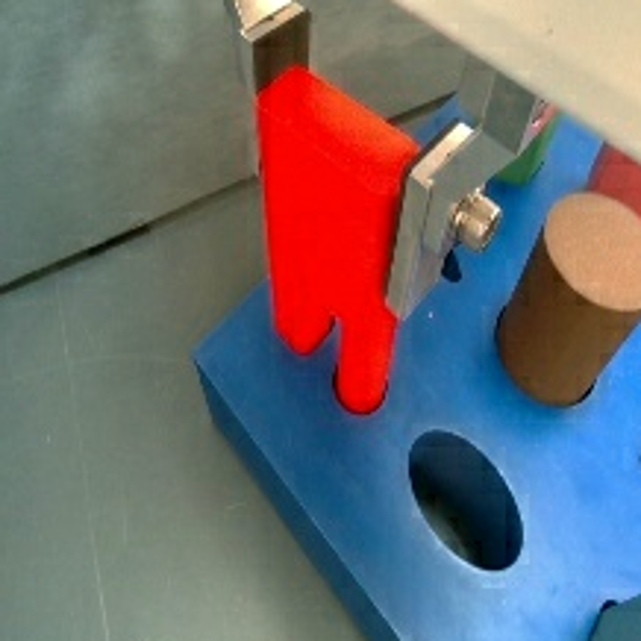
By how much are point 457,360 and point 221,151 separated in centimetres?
18.3

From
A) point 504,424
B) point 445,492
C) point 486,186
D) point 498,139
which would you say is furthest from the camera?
point 486,186

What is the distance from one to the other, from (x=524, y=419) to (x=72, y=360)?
8.92 inches

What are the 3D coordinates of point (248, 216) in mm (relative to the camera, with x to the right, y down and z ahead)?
(-47, -51, 296)

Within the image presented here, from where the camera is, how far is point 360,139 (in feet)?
0.419

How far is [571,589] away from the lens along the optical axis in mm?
163

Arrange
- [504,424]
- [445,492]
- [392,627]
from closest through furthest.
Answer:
1. [392,627]
2. [504,424]
3. [445,492]

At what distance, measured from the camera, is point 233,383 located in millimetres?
190

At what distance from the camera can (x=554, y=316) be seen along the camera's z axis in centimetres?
16.1

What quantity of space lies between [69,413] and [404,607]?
0.180 meters

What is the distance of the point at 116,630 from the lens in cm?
19.1

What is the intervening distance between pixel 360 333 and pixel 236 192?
0.579ft

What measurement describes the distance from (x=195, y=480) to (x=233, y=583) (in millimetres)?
41

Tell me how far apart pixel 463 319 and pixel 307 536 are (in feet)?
0.330

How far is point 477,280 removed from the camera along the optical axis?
8.83 inches

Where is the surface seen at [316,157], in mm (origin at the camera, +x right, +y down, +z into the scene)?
(-1, -34, 129)

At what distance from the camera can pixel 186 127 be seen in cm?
28.7

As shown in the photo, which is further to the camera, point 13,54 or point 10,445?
point 13,54

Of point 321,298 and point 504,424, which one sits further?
point 504,424

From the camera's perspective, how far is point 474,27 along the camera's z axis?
69 mm

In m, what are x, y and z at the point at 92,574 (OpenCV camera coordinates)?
(-0.101, 0.084, 0.201)

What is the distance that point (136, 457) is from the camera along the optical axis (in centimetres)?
22.5

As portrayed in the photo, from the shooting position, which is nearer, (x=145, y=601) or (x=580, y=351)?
(x=580, y=351)
